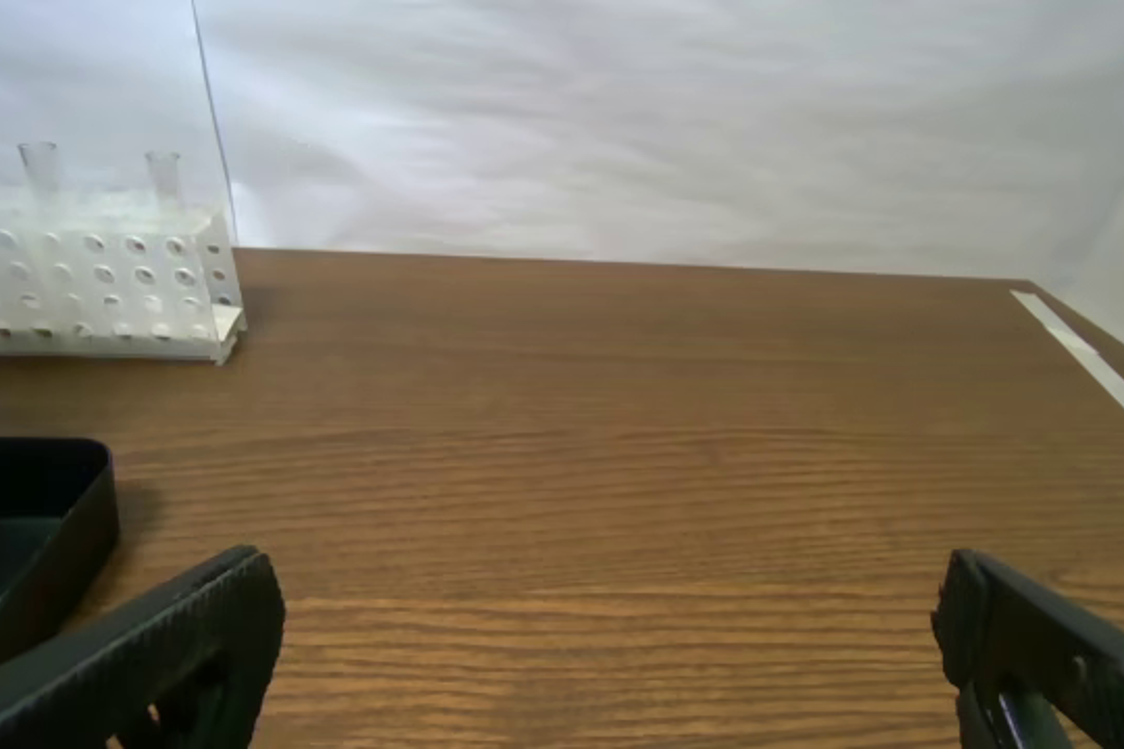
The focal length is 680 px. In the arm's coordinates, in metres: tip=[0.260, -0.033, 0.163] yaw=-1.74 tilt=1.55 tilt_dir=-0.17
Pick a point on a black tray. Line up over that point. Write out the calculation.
Black tray: at (30, 487)
Where the gripper would land: below the image
Offset right in the image: about -0.249 m
Offset up in the image: about 0.161 m
Image right, in the arm's axes = (cos(yaw), sin(yaw)) = (cos(-1.74), sin(-1.74)) = (-0.168, -0.986)
Image up, in the arm's axes = (-sin(yaw), cos(yaw)) = (0.986, -0.168)
Move = offset right * image right + offset up * image up = -0.249 * (-0.168, -0.986) + 0.161 * (0.986, -0.168) = (0.201, 0.218) m
Target = tip + move = (0.260, -0.033) + (0.201, 0.218) = (0.461, 0.185) m
Length of the move = sqrt(0.201^2 + 0.218^2) = 0.297 m
Lined up to begin with (within 0.02 m)? 0.297 >= 0.02, so no
